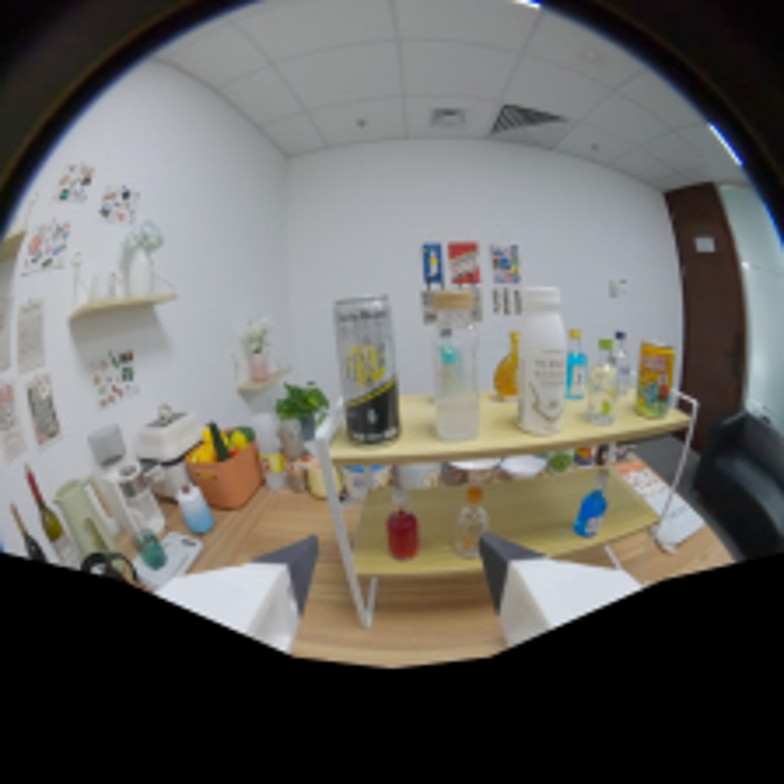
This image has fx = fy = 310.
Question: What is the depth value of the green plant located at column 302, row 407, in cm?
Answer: 147.1 centimeters

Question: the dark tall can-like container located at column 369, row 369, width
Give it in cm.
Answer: 4.9 centimeters

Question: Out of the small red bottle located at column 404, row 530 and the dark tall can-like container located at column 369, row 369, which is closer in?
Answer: the dark tall can-like container

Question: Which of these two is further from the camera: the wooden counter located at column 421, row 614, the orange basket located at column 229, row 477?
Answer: the orange basket

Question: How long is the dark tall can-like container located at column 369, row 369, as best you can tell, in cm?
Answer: 13.8 centimeters

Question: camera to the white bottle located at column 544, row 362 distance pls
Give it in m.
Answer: 0.267 meters

